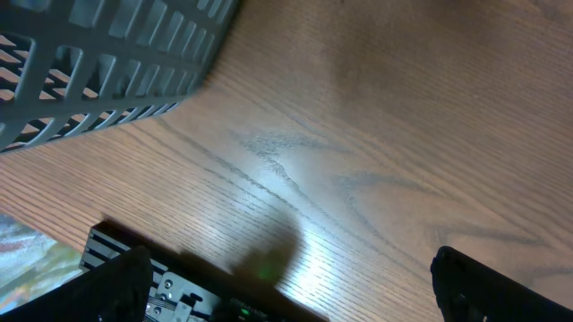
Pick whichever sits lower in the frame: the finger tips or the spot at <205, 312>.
In the frame, the spot at <205, 312> appears lower than the finger tips.
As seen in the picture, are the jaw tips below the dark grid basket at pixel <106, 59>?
Yes.
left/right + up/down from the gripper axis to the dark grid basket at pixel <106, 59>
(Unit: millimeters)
To center the dark grid basket at pixel <106, 59> on the tool axis, the gripper moves 95 mm left and 54 mm up.
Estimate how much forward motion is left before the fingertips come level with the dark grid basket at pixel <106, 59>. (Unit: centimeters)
Depth-wise, along the approach, the dark grid basket at pixel <106, 59> lies in front of the fingers by 8.9 cm.
